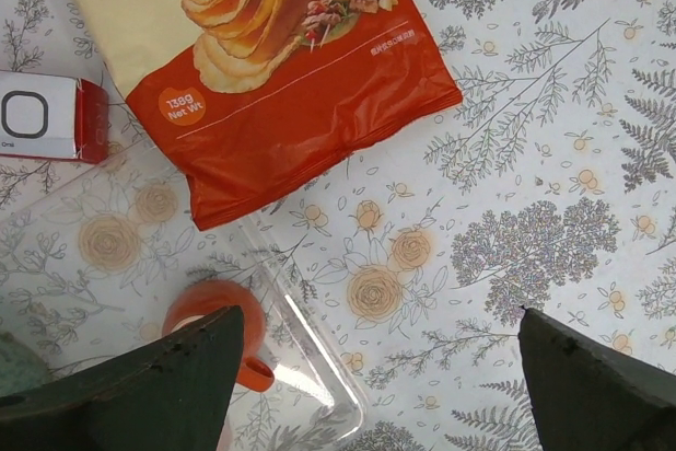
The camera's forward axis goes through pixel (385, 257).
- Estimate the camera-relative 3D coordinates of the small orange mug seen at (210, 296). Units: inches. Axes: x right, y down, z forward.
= (-4.3, 0.9, 11.5)
